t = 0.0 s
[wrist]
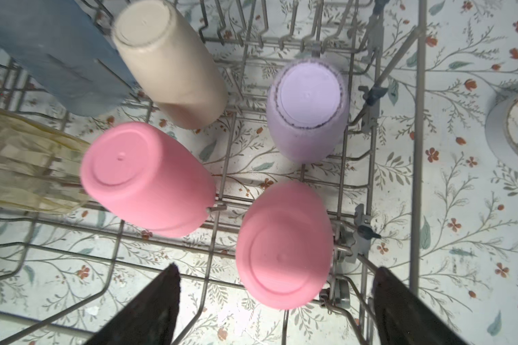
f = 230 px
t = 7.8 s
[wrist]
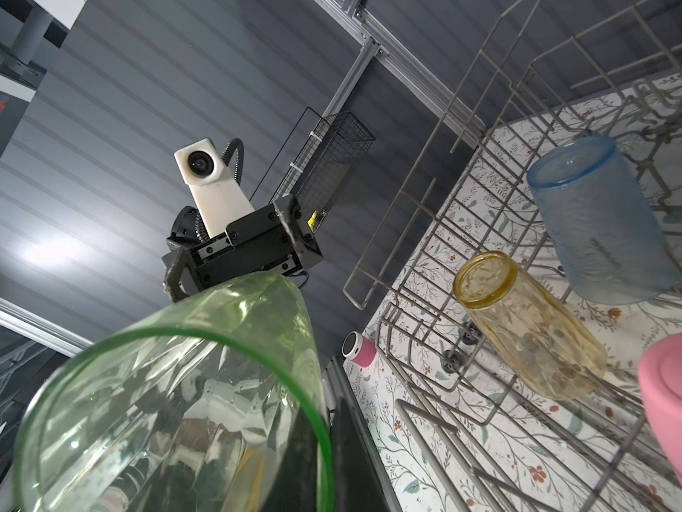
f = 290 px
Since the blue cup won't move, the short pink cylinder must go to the right in the image to meet it.
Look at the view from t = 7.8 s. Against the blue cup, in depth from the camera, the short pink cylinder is farther.
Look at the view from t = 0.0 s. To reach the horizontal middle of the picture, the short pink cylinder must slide right.
